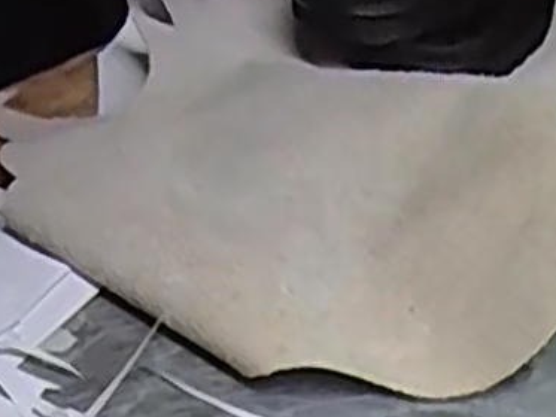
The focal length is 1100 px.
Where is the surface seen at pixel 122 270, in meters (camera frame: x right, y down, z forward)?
(-0.064, 0.025, 0.450)

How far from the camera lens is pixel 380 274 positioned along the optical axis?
471mm

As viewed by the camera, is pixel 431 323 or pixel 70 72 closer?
pixel 431 323

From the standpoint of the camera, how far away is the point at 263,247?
0.48 m

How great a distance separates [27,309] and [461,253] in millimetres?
180

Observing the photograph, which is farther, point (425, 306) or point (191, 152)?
point (191, 152)

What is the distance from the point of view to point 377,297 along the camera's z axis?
0.46 meters

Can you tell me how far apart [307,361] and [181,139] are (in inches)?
6.60

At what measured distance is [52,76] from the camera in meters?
0.62

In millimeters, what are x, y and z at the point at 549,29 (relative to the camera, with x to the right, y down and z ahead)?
(152, -101, 635)

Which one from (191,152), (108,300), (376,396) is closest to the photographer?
(376,396)

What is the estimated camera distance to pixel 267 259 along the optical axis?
475 millimetres

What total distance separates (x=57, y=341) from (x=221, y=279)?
0.233 feet

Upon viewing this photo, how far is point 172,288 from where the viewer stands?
1.439 feet

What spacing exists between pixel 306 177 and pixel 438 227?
0.258ft

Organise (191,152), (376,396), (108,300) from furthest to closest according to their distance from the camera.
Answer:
(191,152)
(108,300)
(376,396)

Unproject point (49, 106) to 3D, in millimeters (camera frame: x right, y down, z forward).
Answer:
(-122, -55, 589)

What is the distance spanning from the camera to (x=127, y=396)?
0.42 metres

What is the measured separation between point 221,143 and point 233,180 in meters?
0.03

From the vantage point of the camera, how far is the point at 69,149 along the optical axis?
527 millimetres

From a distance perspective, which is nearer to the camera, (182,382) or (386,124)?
(182,382)

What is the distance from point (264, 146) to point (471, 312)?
0.15m

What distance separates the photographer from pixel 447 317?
1.454 feet
